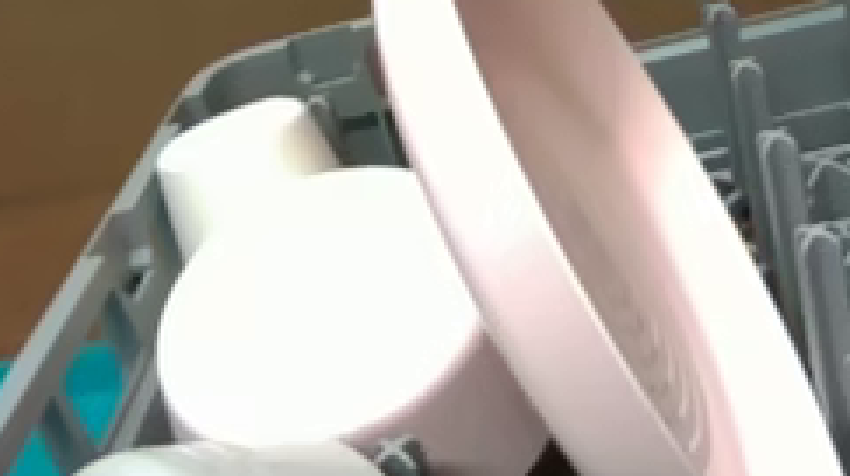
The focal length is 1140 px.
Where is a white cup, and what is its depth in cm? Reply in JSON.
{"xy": [250, 148], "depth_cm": 38.9}
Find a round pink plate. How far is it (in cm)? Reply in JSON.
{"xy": [669, 351], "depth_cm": 28.8}
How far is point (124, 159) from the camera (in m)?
0.675
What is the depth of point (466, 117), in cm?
18.6
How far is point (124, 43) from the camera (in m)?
0.641
